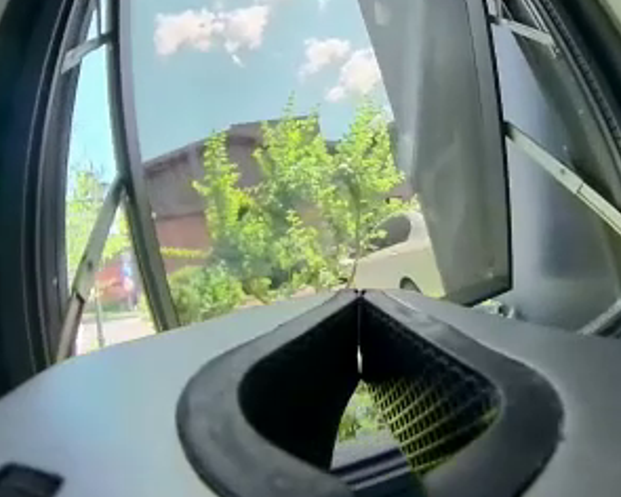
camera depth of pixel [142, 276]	51.3 cm
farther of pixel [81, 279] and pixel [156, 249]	pixel [156, 249]
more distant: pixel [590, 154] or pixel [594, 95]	pixel [590, 154]
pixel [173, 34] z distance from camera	41.5 cm
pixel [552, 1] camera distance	29.6 cm
